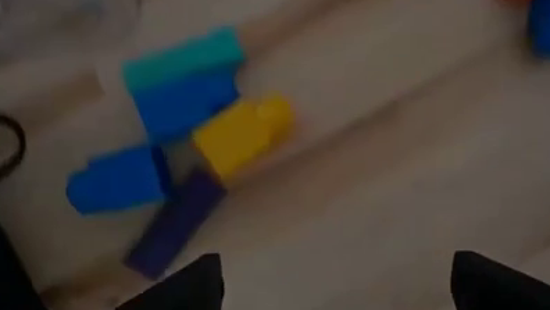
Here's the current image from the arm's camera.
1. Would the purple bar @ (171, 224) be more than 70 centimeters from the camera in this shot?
no
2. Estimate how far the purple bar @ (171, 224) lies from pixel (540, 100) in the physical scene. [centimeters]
26.2 centimeters
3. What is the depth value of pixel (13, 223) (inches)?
11.9 inches
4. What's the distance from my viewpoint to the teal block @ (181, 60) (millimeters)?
278 millimeters
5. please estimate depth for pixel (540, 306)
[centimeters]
6.9 centimeters
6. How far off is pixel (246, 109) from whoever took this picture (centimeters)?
27.3 centimeters
